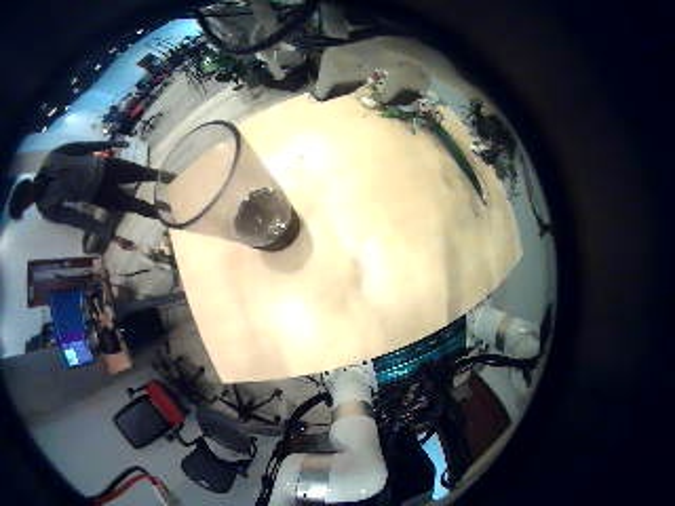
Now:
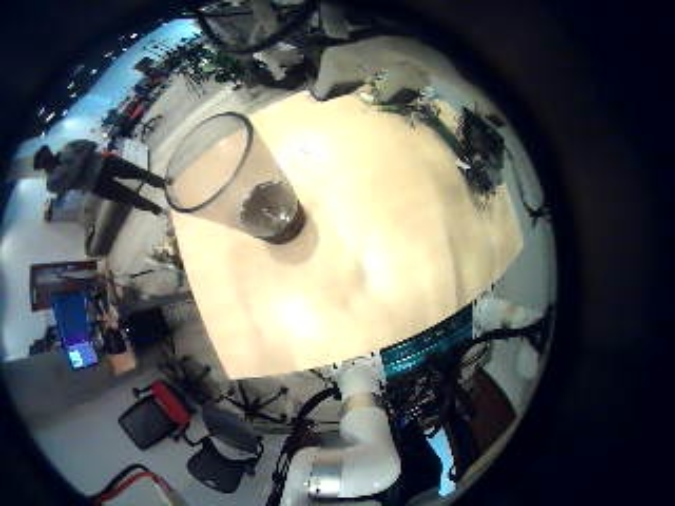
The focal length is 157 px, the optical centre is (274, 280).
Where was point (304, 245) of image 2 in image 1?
[299, 253]
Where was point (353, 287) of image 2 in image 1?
[347, 296]
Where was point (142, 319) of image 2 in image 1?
[137, 319]
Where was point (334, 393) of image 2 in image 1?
[326, 398]
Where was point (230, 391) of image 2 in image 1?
[224, 392]
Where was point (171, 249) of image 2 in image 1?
[167, 250]
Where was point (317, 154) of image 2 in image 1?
[315, 159]
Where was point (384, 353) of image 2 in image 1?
[377, 361]
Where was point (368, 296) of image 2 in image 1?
[362, 305]
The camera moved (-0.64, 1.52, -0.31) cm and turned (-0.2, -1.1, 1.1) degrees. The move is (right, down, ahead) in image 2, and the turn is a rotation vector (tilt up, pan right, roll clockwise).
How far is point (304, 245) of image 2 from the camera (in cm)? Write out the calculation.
Same point in image 1: (299, 253)
Lens distortion: small
With the camera's turn undone = (299, 253) rotated by (0.2, 1.1, -1.1) degrees = (302, 252)
Shift in y = 252 - 245 = 7 px, too small to triangulate
Estimated depth ≈ 34.9 cm
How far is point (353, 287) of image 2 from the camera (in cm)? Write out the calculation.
Same point in image 1: (347, 296)
Lens distortion: small
With the camera's turn undone = (347, 296) rotated by (0.2, 1.1, -1.1) degrees = (351, 294)
Shift in y = 294 - 287 = 7 px, too small to triangulate
Estimated depth ≈ 32.1 cm
